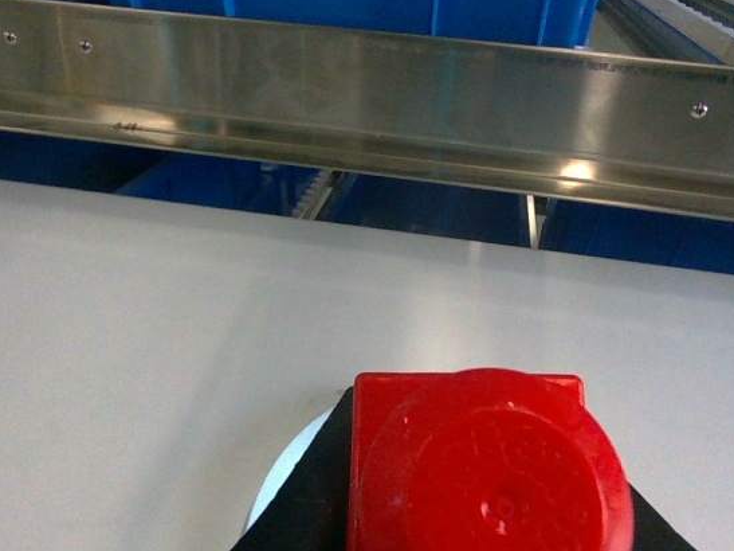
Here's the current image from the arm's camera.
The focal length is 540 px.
> How do the small glossy red plastic brick at (485, 483) and the white table at (130, 342) compare, which is closer to the camera? Answer in a sentence.
Between the small glossy red plastic brick at (485, 483) and the white table at (130, 342), the lens is nearest to the small glossy red plastic brick.
> Between the small glossy red plastic brick at (485, 483) and the white table at (130, 342), what's the distance? Answer in a sentence.
In the real scene, the small glossy red plastic brick at (485, 483) and the white table at (130, 342) are separated by 383 millimeters, point to point.
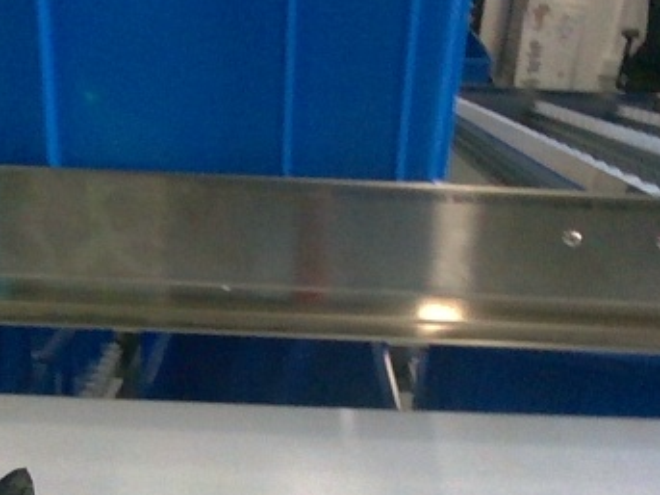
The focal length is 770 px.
> How do point (458, 451) and point (399, 45) compare, which is closer to the camera? Answer in a sentence.
Between point (458, 451) and point (399, 45), the lens is nearest to point (399, 45).
> Between point (47, 189) and point (458, 451), what's the distance? Answer in a sentence.
In the real scene, point (47, 189) and point (458, 451) are separated by 318 millimeters, point to point.
